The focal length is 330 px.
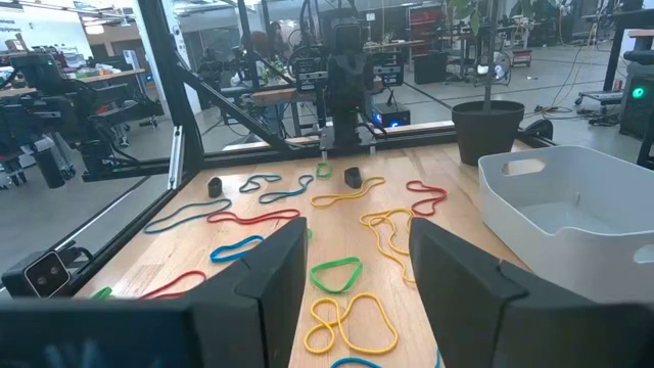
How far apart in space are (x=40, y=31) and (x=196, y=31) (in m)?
1.672

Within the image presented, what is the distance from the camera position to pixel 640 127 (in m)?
2.936

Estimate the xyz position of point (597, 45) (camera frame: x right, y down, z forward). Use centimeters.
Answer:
(331.9, -170.8, 401.9)

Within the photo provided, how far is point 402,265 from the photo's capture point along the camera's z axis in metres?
0.372

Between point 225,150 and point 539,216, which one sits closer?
point 539,216

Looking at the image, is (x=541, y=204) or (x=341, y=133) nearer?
(x=541, y=204)

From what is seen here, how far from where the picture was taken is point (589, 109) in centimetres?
343.1

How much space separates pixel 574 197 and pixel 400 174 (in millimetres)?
270

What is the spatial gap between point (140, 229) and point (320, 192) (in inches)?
11.86

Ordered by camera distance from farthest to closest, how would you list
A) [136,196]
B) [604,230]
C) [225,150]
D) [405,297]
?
[225,150], [136,196], [604,230], [405,297]

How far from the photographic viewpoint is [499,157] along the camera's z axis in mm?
420

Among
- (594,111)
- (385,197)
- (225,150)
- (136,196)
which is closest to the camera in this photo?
(385,197)

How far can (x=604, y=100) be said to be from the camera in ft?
11.014

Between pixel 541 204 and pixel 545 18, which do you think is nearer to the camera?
pixel 541 204

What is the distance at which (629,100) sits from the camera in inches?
117.96

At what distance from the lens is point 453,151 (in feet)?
2.291

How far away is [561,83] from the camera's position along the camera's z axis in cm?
387.1

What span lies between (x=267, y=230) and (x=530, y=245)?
1.077ft

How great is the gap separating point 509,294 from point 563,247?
27.5 cm

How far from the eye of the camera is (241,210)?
555 mm

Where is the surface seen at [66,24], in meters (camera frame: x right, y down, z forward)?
(-2.898, -1.799, 3.669)

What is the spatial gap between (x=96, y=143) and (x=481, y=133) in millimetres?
807

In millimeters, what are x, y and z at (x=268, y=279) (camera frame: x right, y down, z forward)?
(-11, 18, 64)
